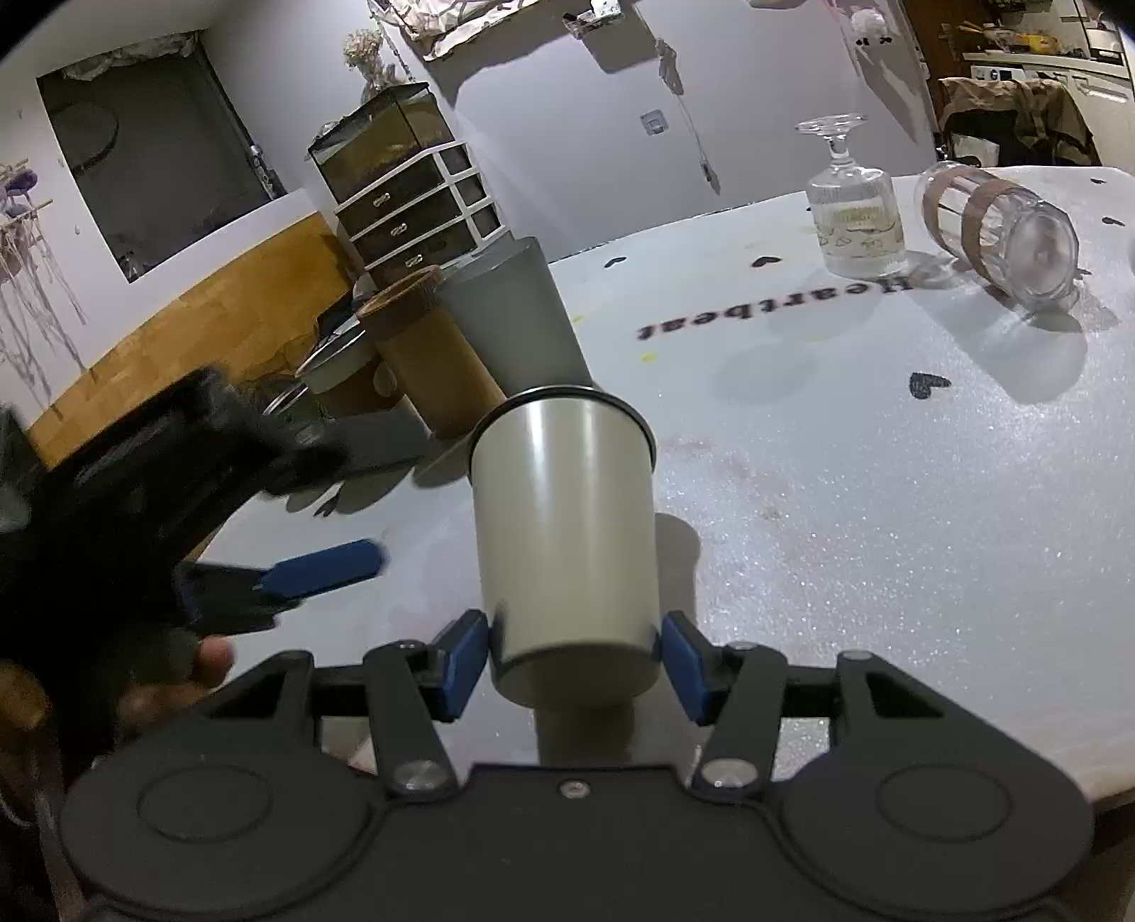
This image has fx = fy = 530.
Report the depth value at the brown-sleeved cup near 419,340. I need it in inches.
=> 13.8 inches
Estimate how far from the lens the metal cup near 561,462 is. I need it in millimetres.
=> 143 millimetres
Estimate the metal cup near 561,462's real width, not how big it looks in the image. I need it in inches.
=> 1.9 inches
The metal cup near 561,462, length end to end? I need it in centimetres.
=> 9.3 centimetres
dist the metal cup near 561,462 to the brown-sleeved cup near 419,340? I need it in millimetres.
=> 254 millimetres
